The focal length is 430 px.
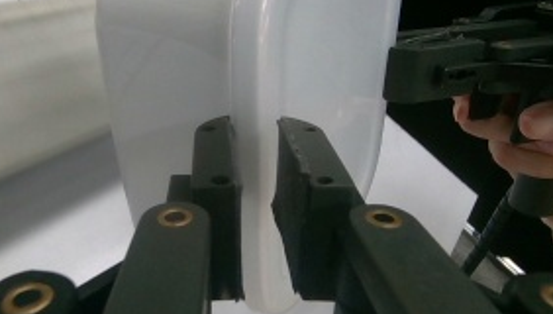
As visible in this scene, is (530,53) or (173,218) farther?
(530,53)

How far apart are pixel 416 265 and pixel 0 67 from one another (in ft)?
1.133

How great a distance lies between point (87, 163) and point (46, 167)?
30 mm

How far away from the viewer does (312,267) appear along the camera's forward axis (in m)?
0.087

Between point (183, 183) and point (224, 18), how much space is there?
0.173 ft

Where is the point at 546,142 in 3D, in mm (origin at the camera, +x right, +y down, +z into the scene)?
(132, -7, 227)

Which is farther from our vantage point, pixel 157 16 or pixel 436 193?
pixel 436 193

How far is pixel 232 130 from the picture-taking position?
0.115 metres

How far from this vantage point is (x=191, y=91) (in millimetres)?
136

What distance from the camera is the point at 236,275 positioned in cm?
8.7

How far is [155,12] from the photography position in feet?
0.435

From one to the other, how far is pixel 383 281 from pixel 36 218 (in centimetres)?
26.9

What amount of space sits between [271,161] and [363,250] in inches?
2.37

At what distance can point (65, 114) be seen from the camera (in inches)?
12.22

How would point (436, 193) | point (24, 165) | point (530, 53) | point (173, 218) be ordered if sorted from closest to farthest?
point (173, 218)
point (530, 53)
point (24, 165)
point (436, 193)

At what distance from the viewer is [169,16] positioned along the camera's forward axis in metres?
0.130

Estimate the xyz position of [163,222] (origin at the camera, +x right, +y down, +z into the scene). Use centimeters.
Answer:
(-2.0, 1.1, 7.2)

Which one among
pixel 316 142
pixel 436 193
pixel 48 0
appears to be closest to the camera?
pixel 316 142

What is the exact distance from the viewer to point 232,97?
0.118 m

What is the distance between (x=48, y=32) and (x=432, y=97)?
32.3 cm

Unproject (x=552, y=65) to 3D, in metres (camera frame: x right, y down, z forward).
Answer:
(0.109, -0.036, 0.183)

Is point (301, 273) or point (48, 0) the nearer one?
point (301, 273)

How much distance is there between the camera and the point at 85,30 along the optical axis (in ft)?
1.249
